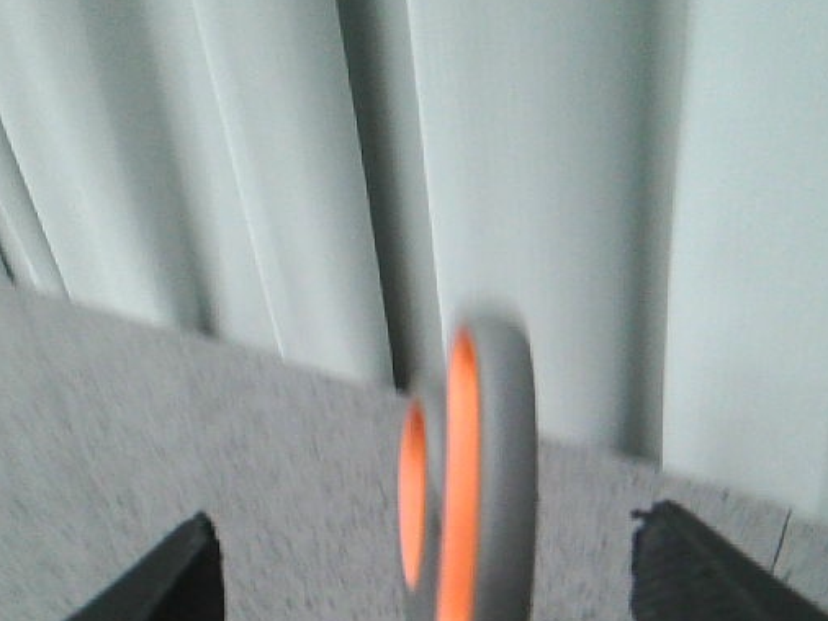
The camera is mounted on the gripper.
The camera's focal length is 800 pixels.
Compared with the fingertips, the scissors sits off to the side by 0.007 metres right.
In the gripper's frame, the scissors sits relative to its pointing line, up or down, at 0.003 metres up.
